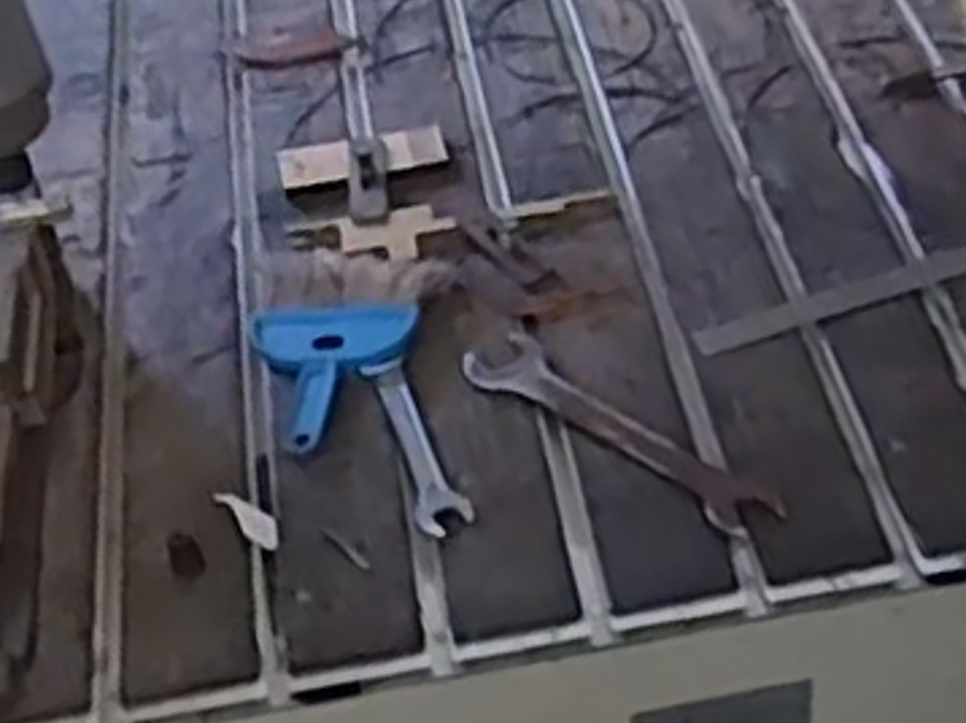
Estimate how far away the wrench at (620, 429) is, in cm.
103.9
